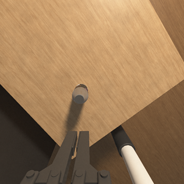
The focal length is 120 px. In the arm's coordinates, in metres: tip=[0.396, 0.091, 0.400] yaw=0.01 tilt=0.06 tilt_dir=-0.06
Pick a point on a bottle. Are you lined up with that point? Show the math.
Bottle: pixel (80, 92)
Where the gripper would land: (84, 84)
Offset right in the image ~ -0.011 m
Offset up in the image ~ -0.010 m
Image right, in the arm's axes = (cos(yaw), sin(yaw)) = (cos(0.01), sin(0.01)) = (1.000, 0.010)
Image up, in the arm's axes = (-sin(yaw), cos(yaw)) = (-0.010, 1.000)
Move = offset right * image right + offset up * image up = -0.011 * (1.000, 0.010) + (-0.010) * (-0.010, 1.000) = (-0.011, -0.010) m
Goal = tip + move = (0.396, 0.091) + (-0.011, -0.010) = (0.385, 0.081) m
Distance to move = sqrt((-0.011)**2 + (-0.010)**2) = 0.015 m
Lined up (within 0.02 m)? 0.015 < 0.02, so yes
